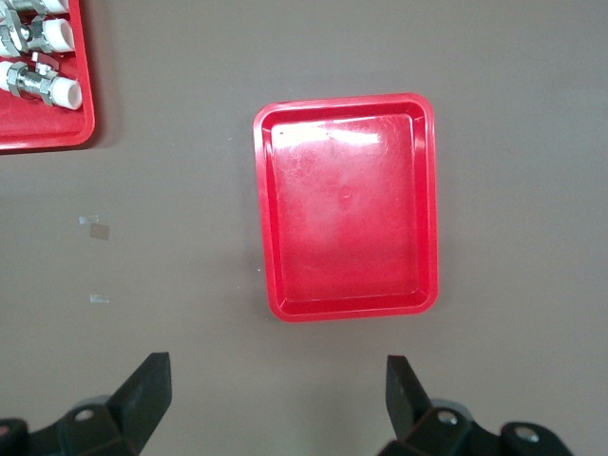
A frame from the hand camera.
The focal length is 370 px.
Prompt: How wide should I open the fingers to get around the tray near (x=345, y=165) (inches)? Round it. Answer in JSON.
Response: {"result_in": 10}

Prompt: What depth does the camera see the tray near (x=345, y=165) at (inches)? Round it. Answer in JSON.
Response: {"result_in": 22}

